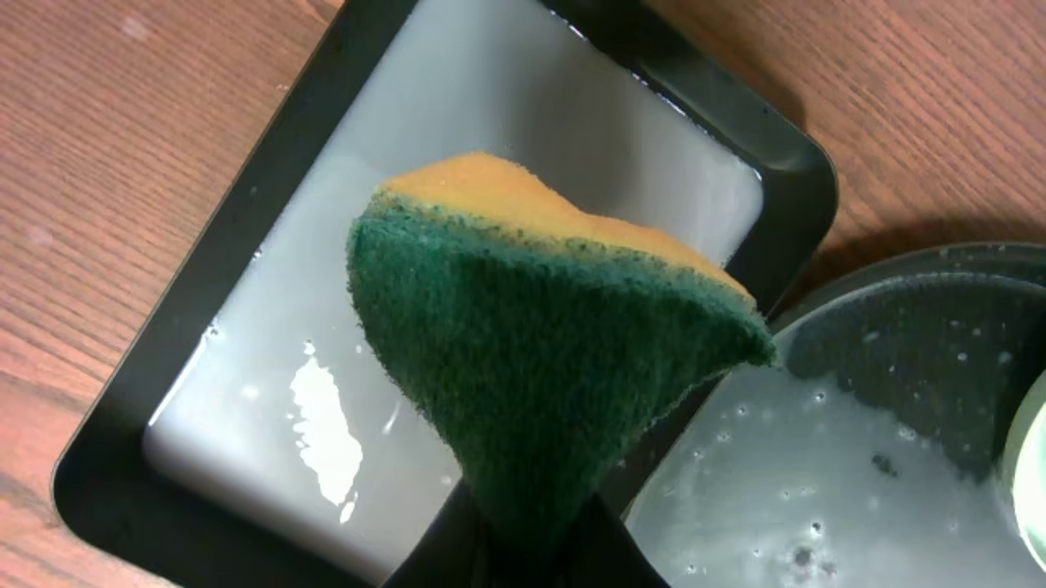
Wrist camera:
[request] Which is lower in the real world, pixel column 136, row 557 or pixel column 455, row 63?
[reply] Pixel column 455, row 63
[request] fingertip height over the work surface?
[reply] Approximately 14.0 cm
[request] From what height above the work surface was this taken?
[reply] Approximately 22.9 cm
